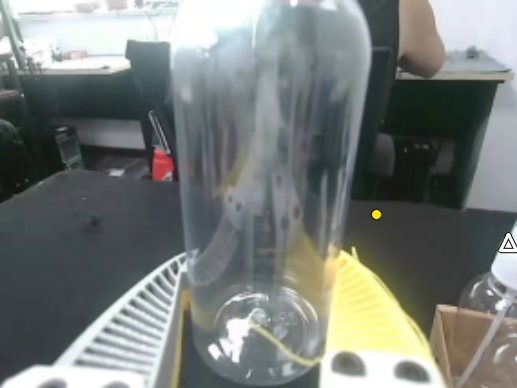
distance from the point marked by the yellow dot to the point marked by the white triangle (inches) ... 10
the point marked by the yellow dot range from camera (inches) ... 17
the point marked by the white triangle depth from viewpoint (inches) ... 7
